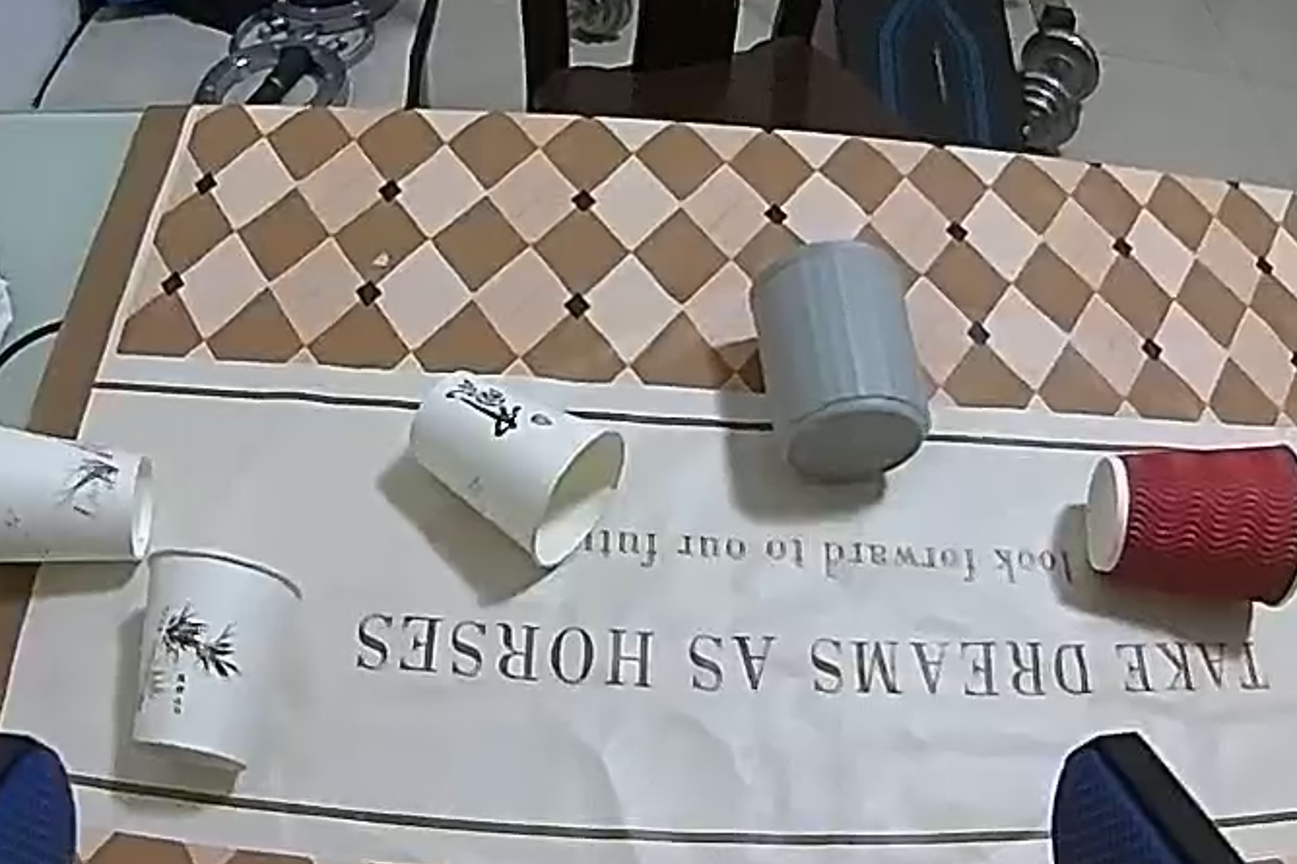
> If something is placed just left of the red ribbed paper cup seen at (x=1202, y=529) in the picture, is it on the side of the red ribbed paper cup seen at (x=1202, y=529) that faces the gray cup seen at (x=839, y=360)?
Yes.
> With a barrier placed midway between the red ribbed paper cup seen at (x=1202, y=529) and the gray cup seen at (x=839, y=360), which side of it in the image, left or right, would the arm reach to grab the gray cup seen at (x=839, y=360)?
Left.
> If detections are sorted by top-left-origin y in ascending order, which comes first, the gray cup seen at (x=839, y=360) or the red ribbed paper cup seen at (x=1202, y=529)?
The gray cup.
